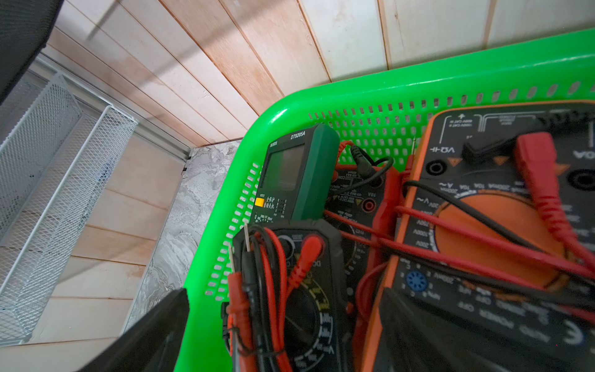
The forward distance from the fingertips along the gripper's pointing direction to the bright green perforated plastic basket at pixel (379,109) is eleven centimetres.
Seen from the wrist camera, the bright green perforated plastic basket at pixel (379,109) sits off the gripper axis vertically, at six centimetres up.
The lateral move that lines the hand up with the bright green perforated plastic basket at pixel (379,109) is seven centimetres to the right.
